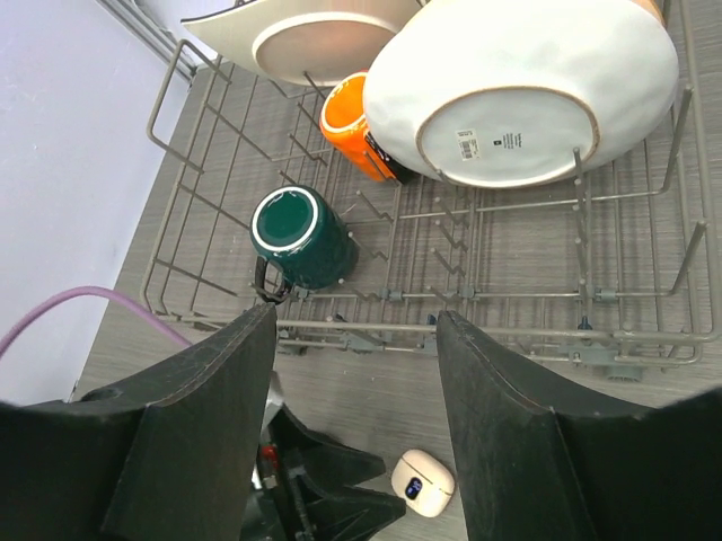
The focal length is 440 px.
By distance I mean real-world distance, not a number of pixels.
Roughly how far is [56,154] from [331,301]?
0.54 m

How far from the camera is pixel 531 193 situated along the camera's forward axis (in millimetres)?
446

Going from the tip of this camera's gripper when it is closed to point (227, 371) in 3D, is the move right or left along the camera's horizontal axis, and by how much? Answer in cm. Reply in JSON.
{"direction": "left", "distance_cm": 2.8}

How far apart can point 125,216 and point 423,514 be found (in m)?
0.72

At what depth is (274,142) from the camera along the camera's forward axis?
0.66m

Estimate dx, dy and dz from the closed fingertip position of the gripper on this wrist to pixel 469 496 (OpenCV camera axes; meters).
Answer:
(0.028, 0.036, -0.045)

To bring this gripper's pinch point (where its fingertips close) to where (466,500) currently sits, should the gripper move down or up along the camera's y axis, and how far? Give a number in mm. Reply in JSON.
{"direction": "down", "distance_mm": 39}

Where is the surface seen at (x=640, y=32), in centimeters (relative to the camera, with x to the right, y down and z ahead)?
(15.1, -13.0, 23.8)

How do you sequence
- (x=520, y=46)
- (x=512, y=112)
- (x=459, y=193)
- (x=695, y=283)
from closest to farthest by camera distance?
(x=520, y=46)
(x=512, y=112)
(x=695, y=283)
(x=459, y=193)

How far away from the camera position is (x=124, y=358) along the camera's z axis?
0.65 m

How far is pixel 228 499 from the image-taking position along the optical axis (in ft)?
0.33

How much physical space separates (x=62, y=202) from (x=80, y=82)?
204mm

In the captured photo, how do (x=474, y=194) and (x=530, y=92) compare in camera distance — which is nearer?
(x=530, y=92)

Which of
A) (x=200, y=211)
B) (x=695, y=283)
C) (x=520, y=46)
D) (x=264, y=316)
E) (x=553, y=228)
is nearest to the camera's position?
(x=264, y=316)

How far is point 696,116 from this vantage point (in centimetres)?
25.3

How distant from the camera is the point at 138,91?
0.82 m

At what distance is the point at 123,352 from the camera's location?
65.3 centimetres

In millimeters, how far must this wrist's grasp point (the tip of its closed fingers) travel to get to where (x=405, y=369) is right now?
310

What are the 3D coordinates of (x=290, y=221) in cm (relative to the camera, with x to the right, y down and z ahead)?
(-6.9, -4.6, 42.1)

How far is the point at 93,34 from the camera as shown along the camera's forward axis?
2.442 ft

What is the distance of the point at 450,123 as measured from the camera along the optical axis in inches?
12.06

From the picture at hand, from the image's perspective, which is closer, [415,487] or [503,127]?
[503,127]

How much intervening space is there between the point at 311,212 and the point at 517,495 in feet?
1.18

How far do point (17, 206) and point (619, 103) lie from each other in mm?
785

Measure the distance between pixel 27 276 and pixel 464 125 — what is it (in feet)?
2.31

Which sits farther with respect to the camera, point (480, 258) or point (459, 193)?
point (459, 193)

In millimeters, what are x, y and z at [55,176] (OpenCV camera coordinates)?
(-495, -151, 705)
